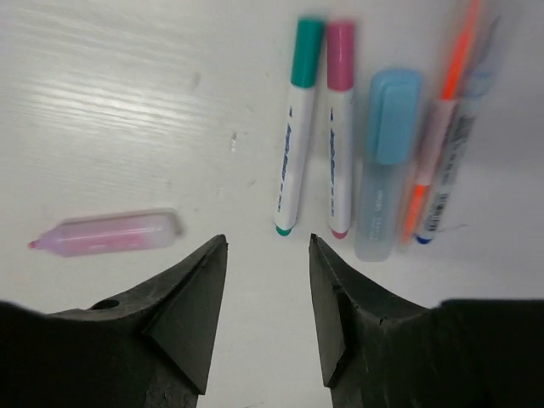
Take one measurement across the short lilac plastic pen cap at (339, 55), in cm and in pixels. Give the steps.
True size ~ 1.3 cm
Edges: (327, 55), (354, 55)
Apparent size = 354 - 327 = 27 px
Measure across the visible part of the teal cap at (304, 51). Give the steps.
True size ~ 1.2 cm
Edges: (295, 50), (319, 54)
Apparent size = sqrt((319 - 295)**2 + (54 - 50)**2) = 24 px
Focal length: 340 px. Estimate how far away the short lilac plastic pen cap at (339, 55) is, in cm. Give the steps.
Depth = focal length * true size / apparent size = 340 * 1.3 / 27 = 16.4 cm
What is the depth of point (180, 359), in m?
0.087
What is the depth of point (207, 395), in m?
0.353
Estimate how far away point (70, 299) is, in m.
0.275
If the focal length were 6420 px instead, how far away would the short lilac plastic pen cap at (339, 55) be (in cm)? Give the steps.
Depth = focal length * true size / apparent size = 6420 * 1.3 / 27 = 309.1 cm
